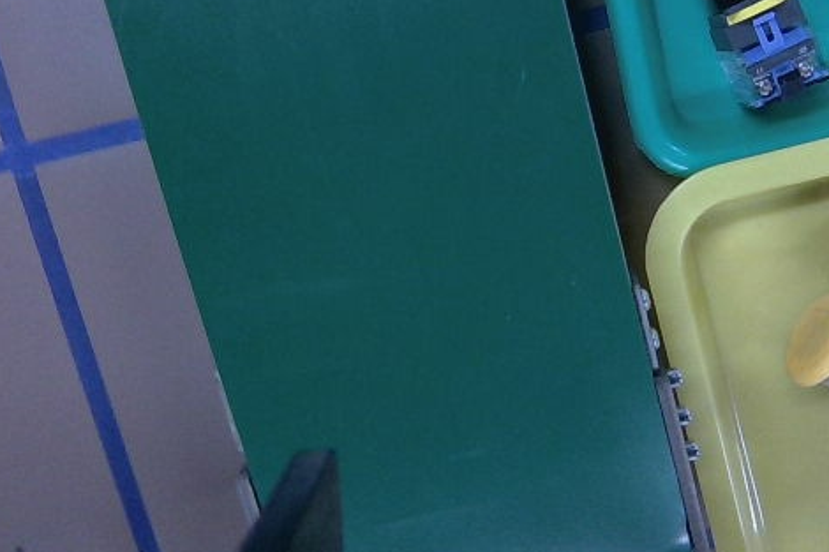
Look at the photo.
Question: Should the TCP slide left or right to align with the yellow button at <826, 335>?
Options: left | right
Answer: right

Question: depth from camera for the yellow button at <826, 335>
Options: 55.6cm | 29.9cm | 16.1cm | 103.3cm
Answer: 29.9cm

